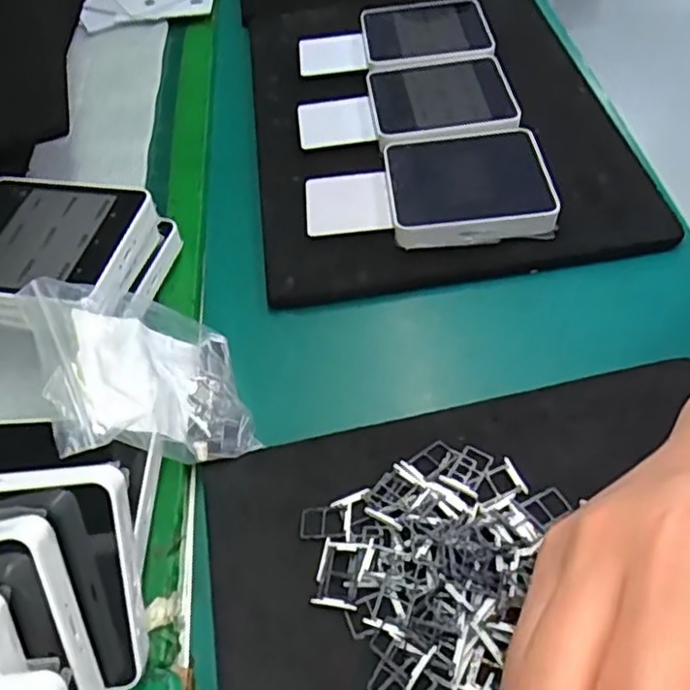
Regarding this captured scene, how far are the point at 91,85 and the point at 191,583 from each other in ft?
1.321

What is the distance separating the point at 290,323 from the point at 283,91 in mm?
220

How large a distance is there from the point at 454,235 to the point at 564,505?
171 mm

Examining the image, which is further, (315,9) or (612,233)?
(315,9)

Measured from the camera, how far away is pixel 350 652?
262 mm

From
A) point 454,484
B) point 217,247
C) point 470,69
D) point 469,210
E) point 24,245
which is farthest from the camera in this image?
point 470,69

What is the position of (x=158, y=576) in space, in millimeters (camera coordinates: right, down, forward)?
(-81, 100, 284)

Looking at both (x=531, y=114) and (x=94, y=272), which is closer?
(x=94, y=272)

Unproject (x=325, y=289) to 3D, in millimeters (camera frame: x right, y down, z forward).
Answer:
(-12, -33, 384)

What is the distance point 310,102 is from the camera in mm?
483

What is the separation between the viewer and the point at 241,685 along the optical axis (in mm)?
259

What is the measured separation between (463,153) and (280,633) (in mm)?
306

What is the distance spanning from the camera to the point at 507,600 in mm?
262

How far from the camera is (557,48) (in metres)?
0.518

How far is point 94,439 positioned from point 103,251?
116 millimetres

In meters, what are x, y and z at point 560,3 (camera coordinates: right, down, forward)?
(0.563, -0.892, 1.715)

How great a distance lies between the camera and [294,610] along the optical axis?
0.274m

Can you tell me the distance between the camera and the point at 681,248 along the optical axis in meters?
0.389

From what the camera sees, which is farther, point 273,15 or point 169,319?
point 273,15

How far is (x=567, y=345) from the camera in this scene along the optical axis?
0.377 m

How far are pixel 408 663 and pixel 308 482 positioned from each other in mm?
91

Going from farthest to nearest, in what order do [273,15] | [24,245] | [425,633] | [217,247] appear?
[273,15] → [217,247] → [24,245] → [425,633]

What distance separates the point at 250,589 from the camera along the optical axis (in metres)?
0.281
